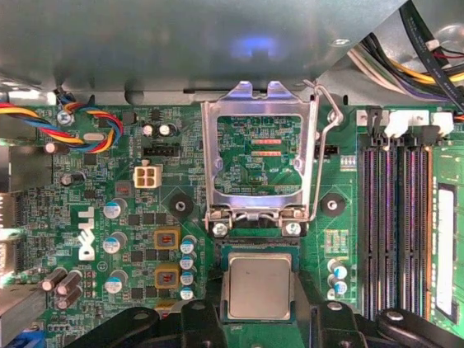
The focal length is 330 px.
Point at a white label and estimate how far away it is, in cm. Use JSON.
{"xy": [445, 197], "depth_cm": 14.4}
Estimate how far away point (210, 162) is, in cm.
14.5
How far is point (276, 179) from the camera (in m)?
0.163
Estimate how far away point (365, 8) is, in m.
0.071
